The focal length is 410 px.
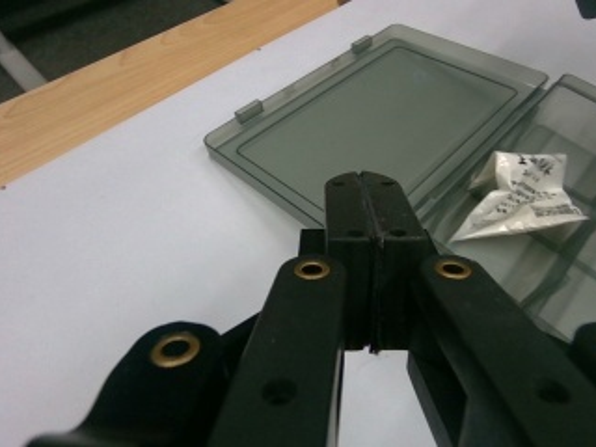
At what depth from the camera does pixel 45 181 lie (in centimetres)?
25.4

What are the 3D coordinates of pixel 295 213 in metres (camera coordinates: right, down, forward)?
(-0.001, -0.006, 0.237)

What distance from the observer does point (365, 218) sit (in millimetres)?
92

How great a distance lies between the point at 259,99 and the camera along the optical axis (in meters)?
0.296

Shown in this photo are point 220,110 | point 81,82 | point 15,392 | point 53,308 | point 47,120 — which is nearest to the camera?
point 15,392

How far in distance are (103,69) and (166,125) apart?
0.364 ft

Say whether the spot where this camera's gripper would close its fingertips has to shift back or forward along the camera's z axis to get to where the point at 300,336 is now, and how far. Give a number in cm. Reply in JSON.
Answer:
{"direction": "back", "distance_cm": 4.9}

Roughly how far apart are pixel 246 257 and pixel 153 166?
90 mm

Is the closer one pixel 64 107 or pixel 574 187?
pixel 574 187

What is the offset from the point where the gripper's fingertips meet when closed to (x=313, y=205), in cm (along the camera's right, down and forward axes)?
(-0.9, -1.3, 13.2)

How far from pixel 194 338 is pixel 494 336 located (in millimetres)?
46

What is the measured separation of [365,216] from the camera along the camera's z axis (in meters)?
0.093

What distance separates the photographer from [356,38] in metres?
0.341

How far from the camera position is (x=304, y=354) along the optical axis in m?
0.058

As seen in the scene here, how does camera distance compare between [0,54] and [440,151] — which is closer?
[440,151]

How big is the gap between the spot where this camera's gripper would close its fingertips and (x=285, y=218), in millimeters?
131

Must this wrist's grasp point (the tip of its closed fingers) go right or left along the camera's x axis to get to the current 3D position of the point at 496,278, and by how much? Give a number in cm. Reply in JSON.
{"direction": "right", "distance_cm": 9.0}

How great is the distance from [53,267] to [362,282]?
197 mm

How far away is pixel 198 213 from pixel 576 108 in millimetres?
257

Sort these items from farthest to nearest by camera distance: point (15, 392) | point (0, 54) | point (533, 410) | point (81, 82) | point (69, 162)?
point (0, 54)
point (81, 82)
point (69, 162)
point (15, 392)
point (533, 410)

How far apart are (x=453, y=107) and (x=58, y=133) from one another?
0.943 feet

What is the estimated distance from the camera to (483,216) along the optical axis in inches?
8.52

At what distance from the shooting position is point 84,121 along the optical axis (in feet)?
1.014

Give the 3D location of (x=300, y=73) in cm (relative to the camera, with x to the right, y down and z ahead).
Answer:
(0.3, -11.7, 31.5)

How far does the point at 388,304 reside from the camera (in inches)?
3.32

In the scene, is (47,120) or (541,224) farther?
(47,120)

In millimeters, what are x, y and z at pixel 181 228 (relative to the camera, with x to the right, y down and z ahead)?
(-65, 3, 235)
